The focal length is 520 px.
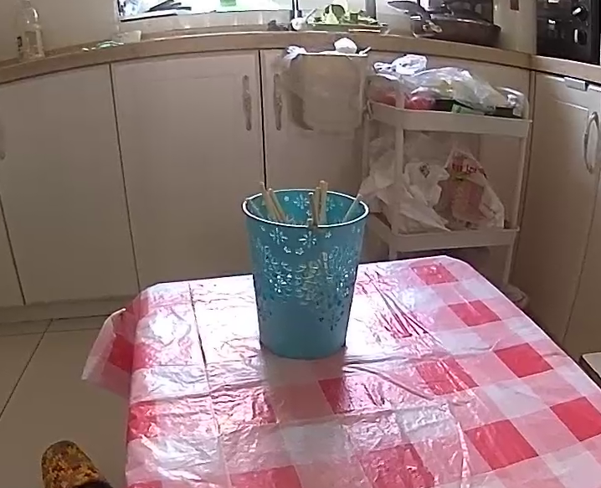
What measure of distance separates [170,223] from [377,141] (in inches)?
23.50

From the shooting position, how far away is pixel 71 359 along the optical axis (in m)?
1.280

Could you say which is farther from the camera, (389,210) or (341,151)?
(341,151)

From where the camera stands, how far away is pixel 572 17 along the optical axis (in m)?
1.293

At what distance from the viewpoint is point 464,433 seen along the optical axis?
446 mm

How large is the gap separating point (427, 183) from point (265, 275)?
0.752 m

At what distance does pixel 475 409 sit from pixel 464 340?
0.132 metres

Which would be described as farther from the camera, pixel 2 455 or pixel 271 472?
pixel 2 455

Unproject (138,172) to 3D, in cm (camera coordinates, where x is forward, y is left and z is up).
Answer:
(132.8, 42.3, 20.4)

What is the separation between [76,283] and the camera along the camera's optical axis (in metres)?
1.421

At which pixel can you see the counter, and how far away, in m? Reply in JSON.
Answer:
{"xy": [177, 50], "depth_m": 1.224}

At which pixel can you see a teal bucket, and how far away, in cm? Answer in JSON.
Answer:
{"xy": [305, 274], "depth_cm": 51.5}

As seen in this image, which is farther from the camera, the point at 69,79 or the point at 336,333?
the point at 69,79

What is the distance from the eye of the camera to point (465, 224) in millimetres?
1314

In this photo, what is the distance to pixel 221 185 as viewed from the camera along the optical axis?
137.0cm

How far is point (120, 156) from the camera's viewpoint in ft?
4.281

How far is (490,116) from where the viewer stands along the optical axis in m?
1.107

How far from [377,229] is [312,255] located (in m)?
0.768

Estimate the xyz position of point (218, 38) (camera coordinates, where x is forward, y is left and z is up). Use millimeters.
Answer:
(1226, 186, 529)
